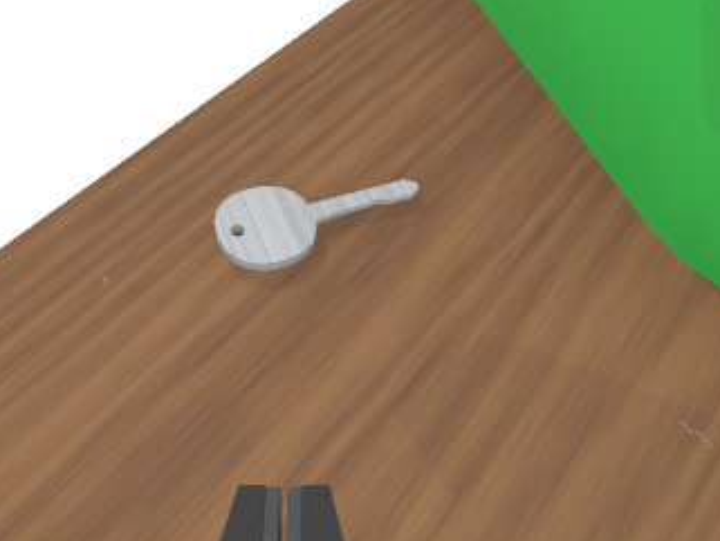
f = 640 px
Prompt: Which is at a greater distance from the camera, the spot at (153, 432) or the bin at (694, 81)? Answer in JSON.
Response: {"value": "bin at (694, 81)"}

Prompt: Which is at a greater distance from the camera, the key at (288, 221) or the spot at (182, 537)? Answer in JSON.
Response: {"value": "key at (288, 221)"}

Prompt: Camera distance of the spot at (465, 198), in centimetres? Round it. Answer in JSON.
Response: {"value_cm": 19}

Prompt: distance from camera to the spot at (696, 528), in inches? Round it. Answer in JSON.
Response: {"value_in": 5}

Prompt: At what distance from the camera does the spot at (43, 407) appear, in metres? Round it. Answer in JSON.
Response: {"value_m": 0.14}

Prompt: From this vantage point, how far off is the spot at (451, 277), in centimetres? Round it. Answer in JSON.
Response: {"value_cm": 17}

